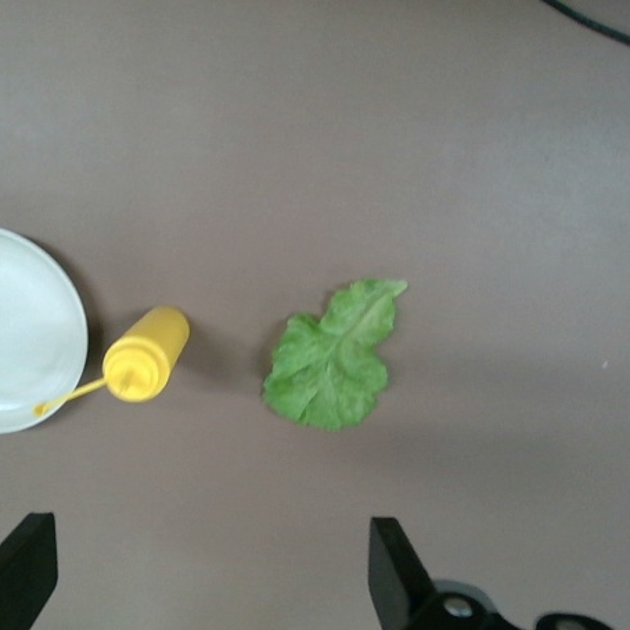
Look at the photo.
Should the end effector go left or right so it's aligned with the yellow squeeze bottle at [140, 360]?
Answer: left
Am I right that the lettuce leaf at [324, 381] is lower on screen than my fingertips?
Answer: no
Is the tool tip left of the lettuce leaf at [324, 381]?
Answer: yes
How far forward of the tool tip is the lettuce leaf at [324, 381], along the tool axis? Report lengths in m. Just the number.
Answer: 0.354
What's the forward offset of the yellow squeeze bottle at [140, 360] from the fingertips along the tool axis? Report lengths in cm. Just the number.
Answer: 21.4
